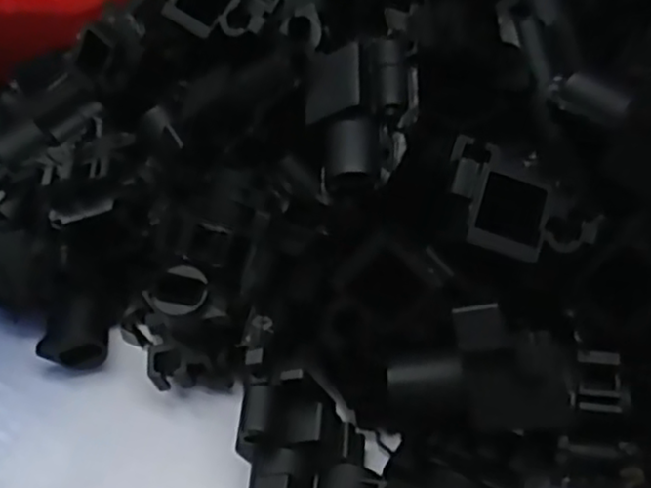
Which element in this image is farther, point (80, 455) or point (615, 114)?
point (80, 455)

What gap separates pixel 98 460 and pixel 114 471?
0.51 inches

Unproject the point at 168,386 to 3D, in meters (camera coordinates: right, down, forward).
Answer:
(-0.084, 0.077, 0.367)

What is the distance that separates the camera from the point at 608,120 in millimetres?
294

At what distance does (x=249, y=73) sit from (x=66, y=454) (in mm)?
223

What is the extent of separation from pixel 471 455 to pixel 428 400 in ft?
0.089

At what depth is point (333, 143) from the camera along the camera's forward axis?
0.341m

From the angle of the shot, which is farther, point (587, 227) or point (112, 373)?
point (112, 373)

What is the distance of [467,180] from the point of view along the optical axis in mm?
298

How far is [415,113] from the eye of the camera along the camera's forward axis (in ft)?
1.091

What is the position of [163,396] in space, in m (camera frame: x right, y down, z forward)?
(-0.089, 0.084, 0.375)

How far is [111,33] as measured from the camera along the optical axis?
17.35 inches

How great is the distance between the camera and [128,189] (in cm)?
36.8

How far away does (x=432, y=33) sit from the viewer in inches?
14.22

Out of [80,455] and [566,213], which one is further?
[80,455]

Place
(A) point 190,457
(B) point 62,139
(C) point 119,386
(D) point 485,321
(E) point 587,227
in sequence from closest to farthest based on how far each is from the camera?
(D) point 485,321 → (E) point 587,227 → (A) point 190,457 → (C) point 119,386 → (B) point 62,139

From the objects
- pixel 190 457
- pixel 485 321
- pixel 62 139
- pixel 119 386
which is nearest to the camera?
pixel 485 321

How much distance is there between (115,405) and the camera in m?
0.377

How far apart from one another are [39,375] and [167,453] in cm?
10.5

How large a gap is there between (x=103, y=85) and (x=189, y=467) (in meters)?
0.237

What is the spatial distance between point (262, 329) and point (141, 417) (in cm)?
9.2

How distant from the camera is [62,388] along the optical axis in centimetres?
39.0

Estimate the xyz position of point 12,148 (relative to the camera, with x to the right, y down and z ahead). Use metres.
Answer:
(-0.198, -0.060, 0.430)
